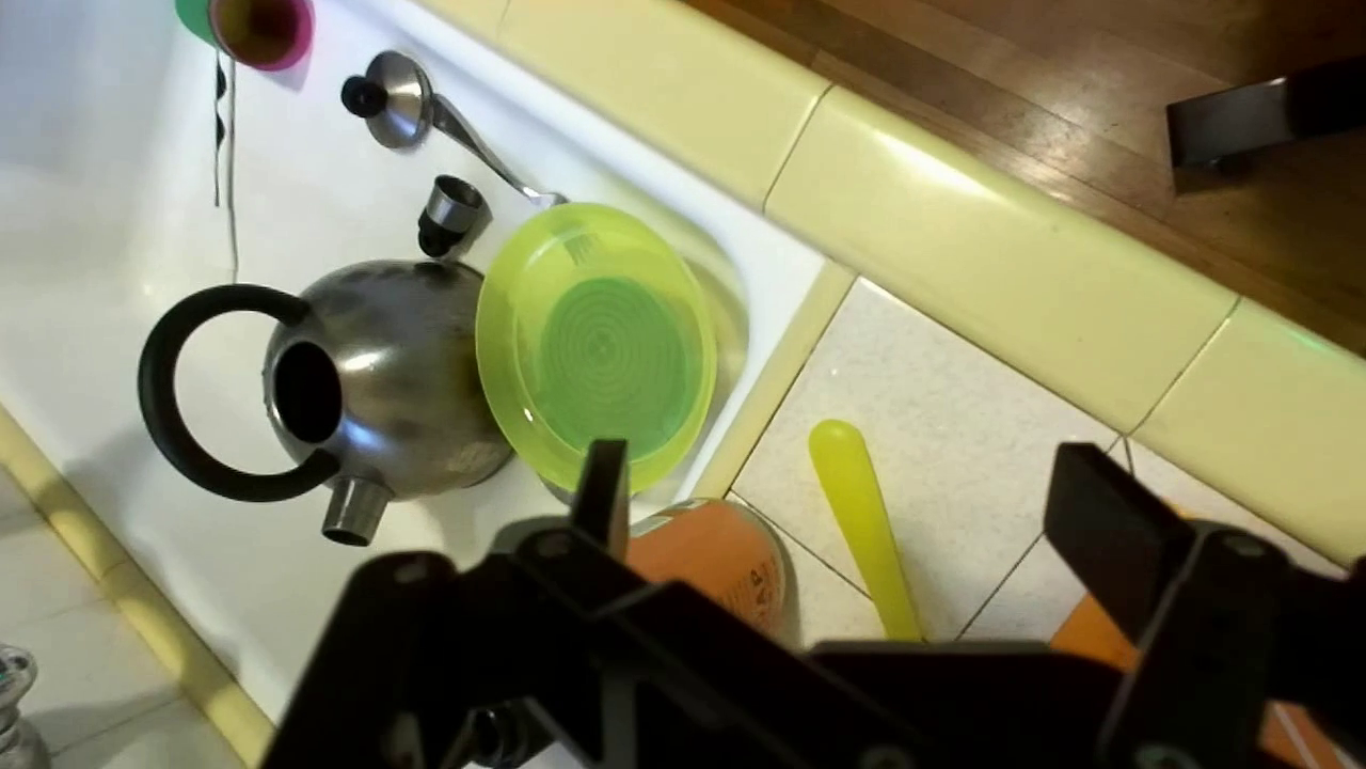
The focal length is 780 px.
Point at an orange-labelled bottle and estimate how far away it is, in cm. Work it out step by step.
Position in the image: (715, 565)
Endpoints: (648, 518), (797, 590)
Size in pixels = sqrt((797 - 648)^2 + (590 - 518)^2) = 165 px
Actual size ≈ 7.0 cm
Distance from the camera = focal length * actual size / size in pixels = 780 * 7.0 / 165 = 33.1 cm
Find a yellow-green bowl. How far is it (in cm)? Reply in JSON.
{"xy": [598, 342], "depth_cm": 51.5}
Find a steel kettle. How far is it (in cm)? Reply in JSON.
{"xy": [401, 375], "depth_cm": 54.6}
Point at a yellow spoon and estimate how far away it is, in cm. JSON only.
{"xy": [858, 513], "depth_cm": 30.9}
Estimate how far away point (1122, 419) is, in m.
0.26
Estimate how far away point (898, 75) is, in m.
1.14
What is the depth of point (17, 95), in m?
0.72
